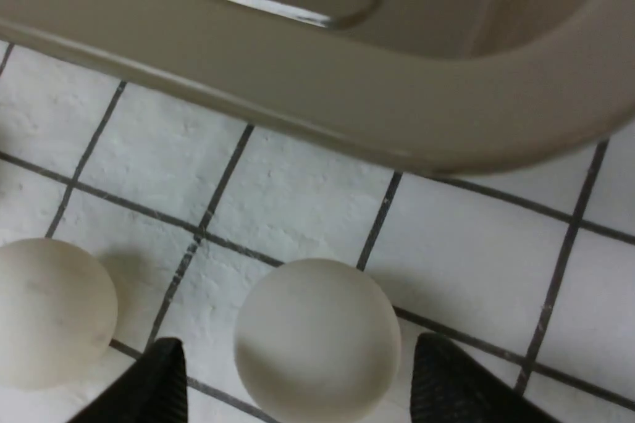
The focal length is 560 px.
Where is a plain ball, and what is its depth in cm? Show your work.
Location: (36, 300)
Edge pixels: (35, 239), (35, 389)
Apparent size = 389 - 239 = 150 px
Actual size ≈ 3.9 cm
Distance from the camera = focal length * actual size / apparent size = 560 * 3.9 / 150 = 14.6 cm
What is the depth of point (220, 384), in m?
0.155
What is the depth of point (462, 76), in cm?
6.8
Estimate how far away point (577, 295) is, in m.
0.141
